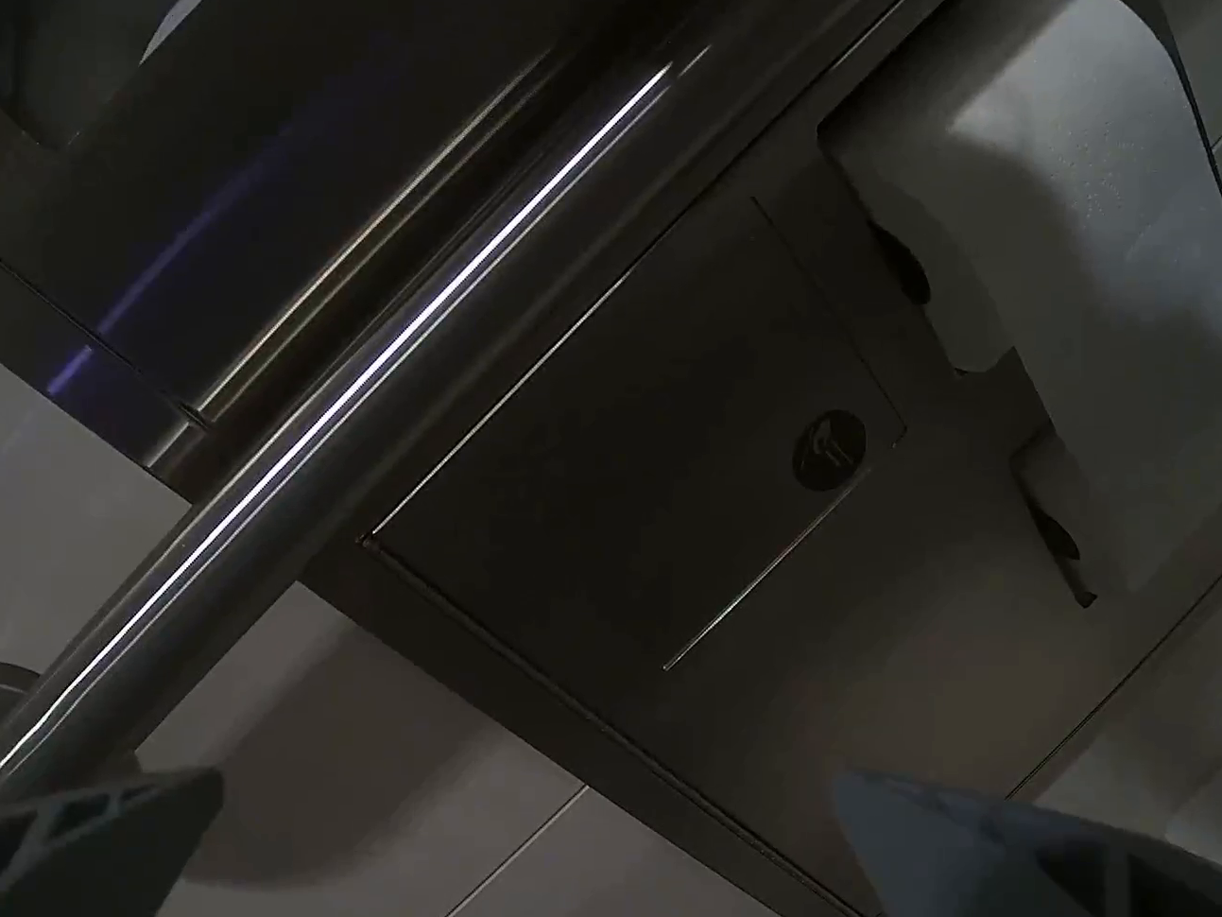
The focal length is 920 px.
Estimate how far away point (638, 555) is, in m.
0.389
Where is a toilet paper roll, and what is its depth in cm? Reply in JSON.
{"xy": [1027, 148], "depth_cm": 31.2}
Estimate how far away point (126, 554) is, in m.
0.322
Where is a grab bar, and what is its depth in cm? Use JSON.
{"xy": [204, 604], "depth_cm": 26.7}
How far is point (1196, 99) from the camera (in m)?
0.387
